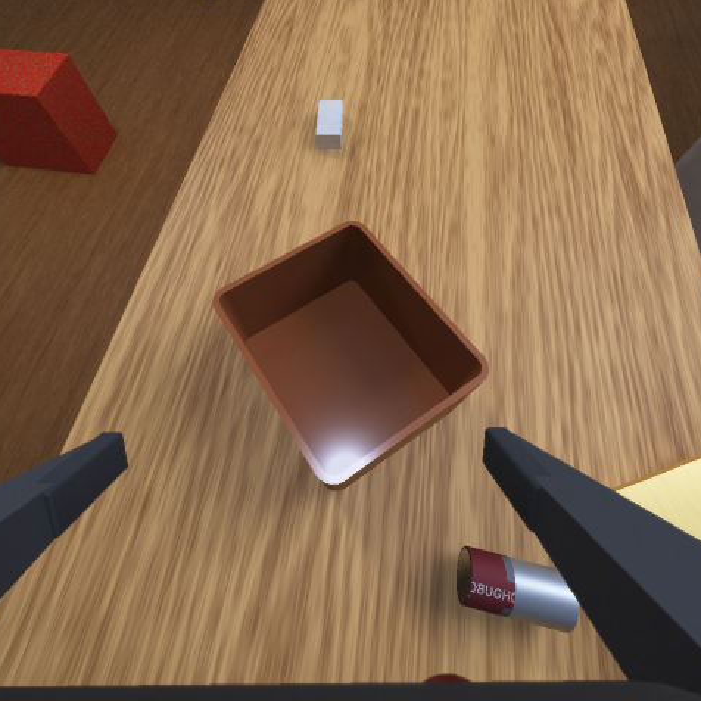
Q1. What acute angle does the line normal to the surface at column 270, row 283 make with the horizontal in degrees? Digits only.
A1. 0

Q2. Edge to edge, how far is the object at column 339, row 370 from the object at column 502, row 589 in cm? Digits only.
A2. 7.3

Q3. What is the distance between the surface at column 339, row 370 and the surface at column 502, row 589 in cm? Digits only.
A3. 17.8

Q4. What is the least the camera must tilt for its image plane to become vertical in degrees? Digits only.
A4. 66

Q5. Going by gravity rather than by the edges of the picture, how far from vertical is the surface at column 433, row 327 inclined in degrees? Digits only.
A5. 0

